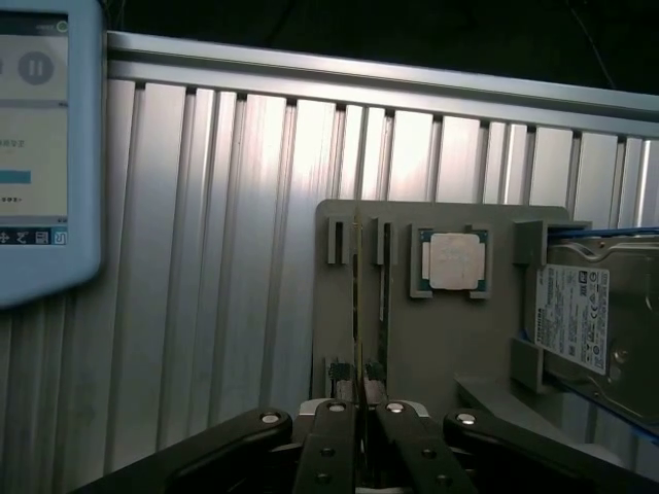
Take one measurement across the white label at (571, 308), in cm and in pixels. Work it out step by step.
Real size ≈ 6.1 cm
Endpoints: (569, 360), (573, 265)
Size in pixels = √((573 − 569)² + (360 − 265)²) = 95 px
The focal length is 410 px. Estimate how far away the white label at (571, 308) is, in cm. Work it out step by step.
Distance from the camera = focal length × real size / size in pixels = 410 × 6.1 / 95 = 26.3 cm
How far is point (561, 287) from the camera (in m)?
0.27
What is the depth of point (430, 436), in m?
0.09
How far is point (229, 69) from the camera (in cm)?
32.1
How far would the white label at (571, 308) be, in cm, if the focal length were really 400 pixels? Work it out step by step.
Distance from the camera = focal length × real size / size in pixels = 400 × 6.1 / 95 = 25.7 cm
